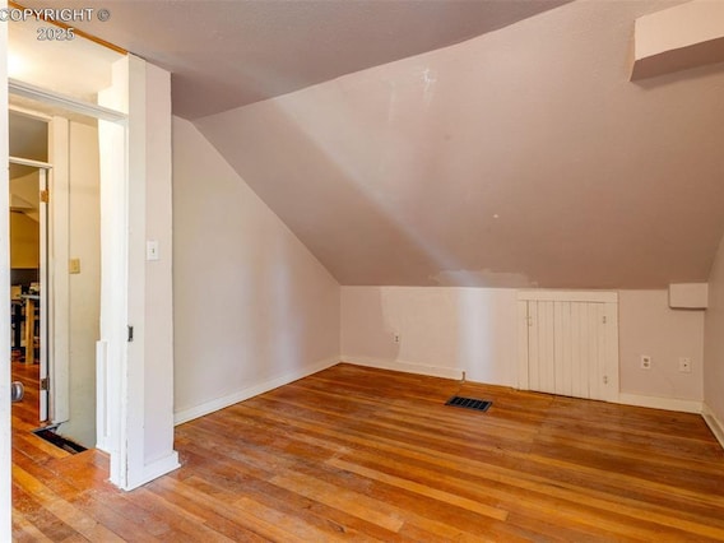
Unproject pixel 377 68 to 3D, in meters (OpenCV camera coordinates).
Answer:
(0.09, -1.16, 2.23)

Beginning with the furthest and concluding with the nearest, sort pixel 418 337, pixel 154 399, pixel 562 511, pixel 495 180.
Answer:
1. pixel 418 337
2. pixel 495 180
3. pixel 154 399
4. pixel 562 511

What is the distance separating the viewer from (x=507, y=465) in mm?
2280

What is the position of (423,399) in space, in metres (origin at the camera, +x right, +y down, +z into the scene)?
(0.54, 1.11, 3.40)

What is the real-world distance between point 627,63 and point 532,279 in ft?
6.42

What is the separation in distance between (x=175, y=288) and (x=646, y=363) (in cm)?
374

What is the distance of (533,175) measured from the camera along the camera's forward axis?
254cm

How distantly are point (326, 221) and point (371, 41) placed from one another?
5.94 feet

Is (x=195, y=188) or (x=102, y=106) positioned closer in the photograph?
(x=102, y=106)

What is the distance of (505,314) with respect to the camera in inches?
147

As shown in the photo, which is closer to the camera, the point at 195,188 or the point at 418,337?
the point at 195,188

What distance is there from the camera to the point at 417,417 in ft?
9.88

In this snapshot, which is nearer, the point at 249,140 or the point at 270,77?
the point at 270,77

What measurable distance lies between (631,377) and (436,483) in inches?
85.3

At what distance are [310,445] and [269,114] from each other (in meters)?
2.27

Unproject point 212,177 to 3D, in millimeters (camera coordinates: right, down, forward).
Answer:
(-1207, -755, 3136)

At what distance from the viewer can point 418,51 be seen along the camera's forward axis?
208 cm

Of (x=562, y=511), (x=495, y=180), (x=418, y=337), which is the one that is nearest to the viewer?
(x=562, y=511)

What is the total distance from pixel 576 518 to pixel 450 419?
1.19 metres

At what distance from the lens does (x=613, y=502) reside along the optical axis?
75.7 inches

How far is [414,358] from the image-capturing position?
4201mm

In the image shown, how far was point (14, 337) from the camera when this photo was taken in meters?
5.24

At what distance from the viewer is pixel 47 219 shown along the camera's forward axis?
116 inches
